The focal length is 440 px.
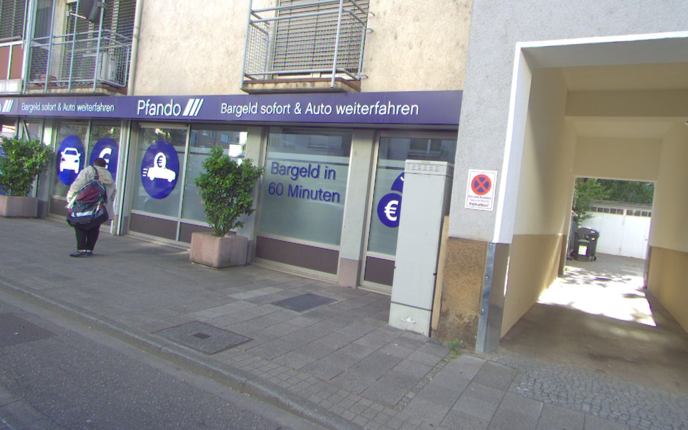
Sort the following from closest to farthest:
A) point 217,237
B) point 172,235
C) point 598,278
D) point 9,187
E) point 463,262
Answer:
point 463,262 < point 217,237 < point 172,235 < point 9,187 < point 598,278

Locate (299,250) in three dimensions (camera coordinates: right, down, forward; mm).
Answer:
(-746, 586, 7547)

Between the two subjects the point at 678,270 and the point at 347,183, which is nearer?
the point at 347,183

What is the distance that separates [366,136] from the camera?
22.6ft

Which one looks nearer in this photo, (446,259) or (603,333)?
(446,259)

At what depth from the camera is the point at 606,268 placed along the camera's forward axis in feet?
56.7

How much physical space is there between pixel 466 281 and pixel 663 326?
186 inches

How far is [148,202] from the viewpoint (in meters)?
9.81

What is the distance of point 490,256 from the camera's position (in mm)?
4472

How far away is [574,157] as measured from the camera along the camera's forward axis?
12887 millimetres

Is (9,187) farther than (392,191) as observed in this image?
Yes

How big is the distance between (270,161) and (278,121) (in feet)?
3.67

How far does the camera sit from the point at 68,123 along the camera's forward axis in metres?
11.8

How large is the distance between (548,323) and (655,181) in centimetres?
894

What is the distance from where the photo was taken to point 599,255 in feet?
76.6

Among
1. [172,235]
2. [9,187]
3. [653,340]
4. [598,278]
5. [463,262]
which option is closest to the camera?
[463,262]

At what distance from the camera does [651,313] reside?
8.10 m

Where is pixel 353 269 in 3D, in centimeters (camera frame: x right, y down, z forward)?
(15, 82, 693)

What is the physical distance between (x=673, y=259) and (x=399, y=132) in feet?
22.2

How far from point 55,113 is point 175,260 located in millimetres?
5515

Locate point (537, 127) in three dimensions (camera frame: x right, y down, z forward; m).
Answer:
(2.65, -1.15, 5.89)

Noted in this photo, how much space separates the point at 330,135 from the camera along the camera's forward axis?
27.8ft

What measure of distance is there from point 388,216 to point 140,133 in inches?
248
